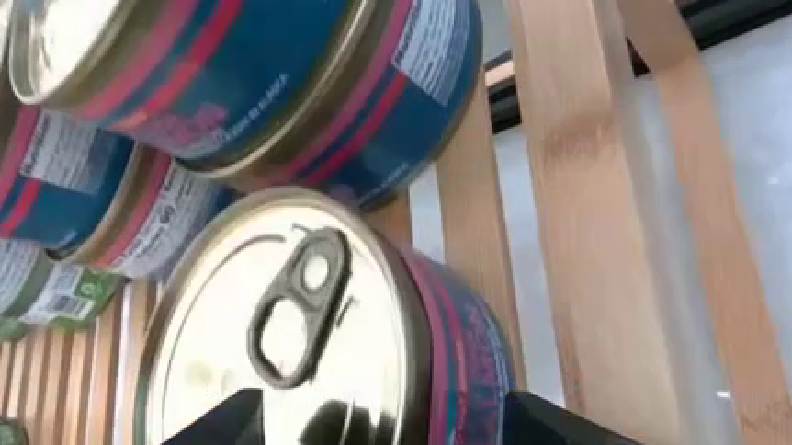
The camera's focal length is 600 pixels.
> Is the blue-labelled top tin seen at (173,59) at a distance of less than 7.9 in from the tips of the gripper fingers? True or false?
True.
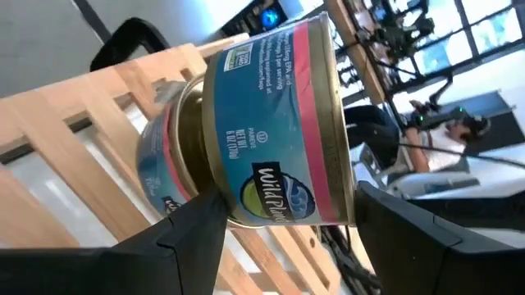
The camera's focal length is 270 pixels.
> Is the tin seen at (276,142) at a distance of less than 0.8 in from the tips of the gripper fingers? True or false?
False.
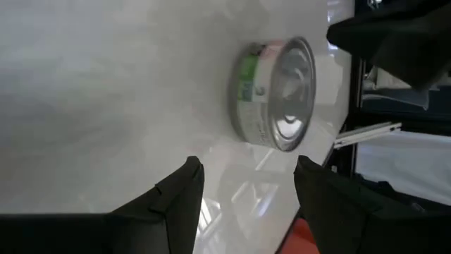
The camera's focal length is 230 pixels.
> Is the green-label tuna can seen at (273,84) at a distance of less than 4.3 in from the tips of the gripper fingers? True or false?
True.
